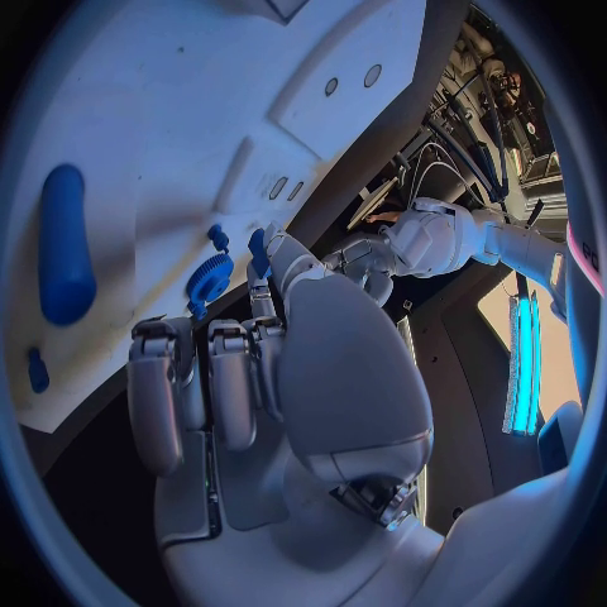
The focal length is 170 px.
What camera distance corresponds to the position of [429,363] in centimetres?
172.8

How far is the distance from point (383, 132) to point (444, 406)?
6.199 feet

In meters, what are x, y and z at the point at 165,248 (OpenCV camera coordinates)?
(-0.095, -0.031, 0.097)

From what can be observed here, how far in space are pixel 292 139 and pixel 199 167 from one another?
76 millimetres

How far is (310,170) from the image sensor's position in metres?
0.166

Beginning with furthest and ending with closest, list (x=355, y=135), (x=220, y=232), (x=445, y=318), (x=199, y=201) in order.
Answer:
(x=445, y=318), (x=355, y=135), (x=220, y=232), (x=199, y=201)

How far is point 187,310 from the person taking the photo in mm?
203

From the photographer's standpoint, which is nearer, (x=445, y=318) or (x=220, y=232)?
(x=220, y=232)

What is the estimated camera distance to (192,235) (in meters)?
0.114

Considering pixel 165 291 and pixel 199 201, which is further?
pixel 165 291

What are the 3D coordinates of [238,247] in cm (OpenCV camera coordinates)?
(-7.3, -5.4, 19.5)

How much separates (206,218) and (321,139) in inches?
4.58

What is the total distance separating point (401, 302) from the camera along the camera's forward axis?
297.2 centimetres

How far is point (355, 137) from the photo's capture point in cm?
17.3

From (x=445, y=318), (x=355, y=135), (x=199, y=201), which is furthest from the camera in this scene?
(x=445, y=318)

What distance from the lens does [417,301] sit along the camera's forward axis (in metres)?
2.776

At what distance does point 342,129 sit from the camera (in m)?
0.138

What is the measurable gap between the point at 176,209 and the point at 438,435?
1886 millimetres

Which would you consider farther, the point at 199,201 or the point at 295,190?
the point at 295,190

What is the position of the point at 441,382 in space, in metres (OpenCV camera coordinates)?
(1.540, 0.684, 1.385)

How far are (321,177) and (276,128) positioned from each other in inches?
5.28

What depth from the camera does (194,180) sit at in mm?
79

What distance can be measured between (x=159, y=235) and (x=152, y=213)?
0.019 meters
